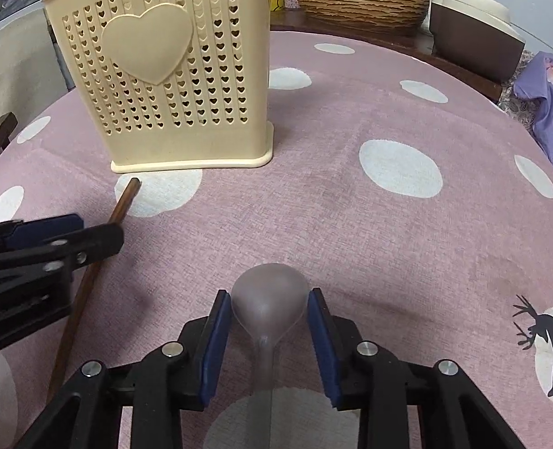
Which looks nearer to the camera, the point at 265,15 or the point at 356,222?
the point at 265,15

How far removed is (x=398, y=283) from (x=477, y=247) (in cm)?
7.1

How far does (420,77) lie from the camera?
1.095 ft

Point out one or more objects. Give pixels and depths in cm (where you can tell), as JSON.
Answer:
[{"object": "chopstick", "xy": [125, 203], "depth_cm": 16.7}, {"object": "holder", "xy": [179, 72], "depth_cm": 13.6}, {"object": "grey metal spoon", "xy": [264, 369], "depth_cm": 10.7}, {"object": "brown rice cooker", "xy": [475, 28]}]

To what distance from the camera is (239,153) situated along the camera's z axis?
7.32 inches

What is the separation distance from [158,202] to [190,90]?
0.249 ft

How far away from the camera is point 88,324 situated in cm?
11.7

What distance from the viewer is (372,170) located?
0.621 ft

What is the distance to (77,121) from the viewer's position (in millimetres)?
267

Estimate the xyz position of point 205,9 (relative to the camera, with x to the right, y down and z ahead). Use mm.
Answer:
(-34, -108, 104)

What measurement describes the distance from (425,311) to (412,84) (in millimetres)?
321

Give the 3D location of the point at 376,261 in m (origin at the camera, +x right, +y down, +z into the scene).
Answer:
(0.055, 0.020, 0.143)

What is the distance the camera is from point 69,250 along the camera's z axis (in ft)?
0.306

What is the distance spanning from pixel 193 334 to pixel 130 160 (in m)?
0.157

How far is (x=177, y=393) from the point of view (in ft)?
0.203

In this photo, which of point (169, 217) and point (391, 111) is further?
point (391, 111)

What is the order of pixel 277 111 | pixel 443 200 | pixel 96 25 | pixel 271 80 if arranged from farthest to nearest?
pixel 271 80 > pixel 277 111 > pixel 443 200 > pixel 96 25

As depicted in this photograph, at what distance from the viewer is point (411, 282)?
0.440 ft
